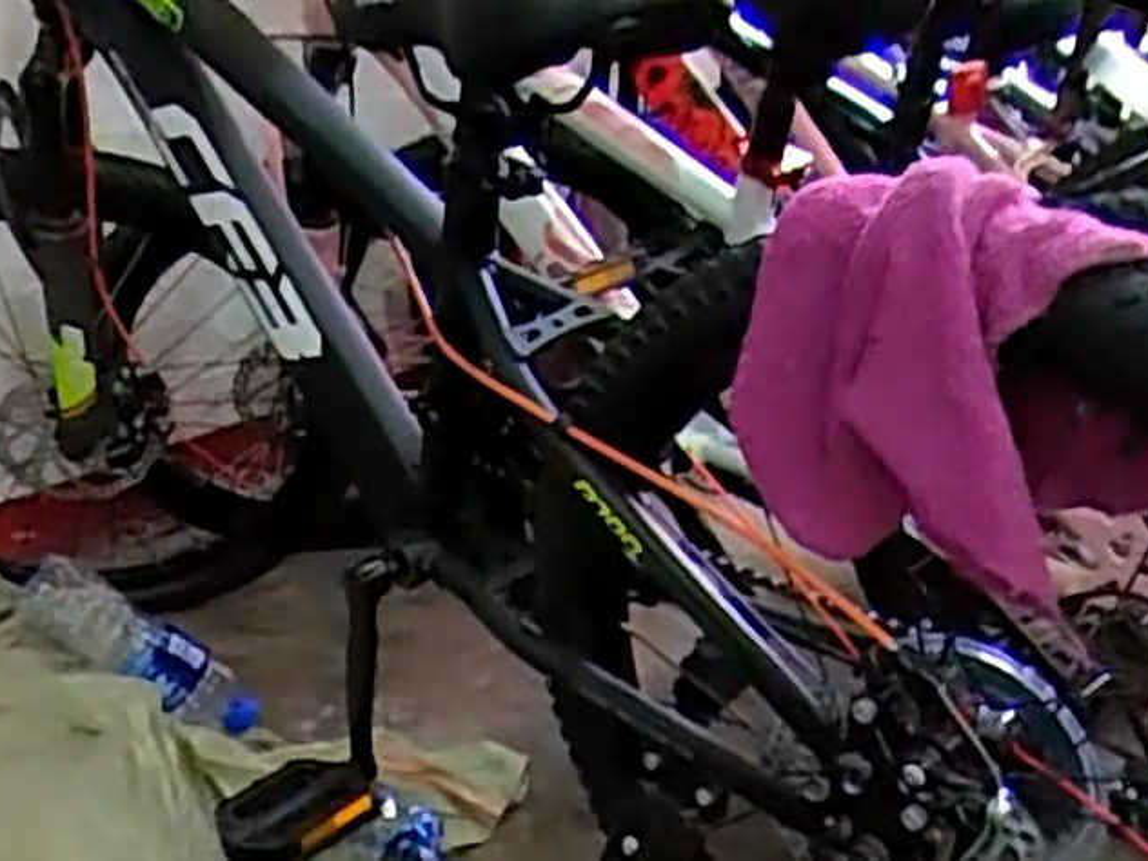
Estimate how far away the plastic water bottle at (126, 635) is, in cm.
113.3
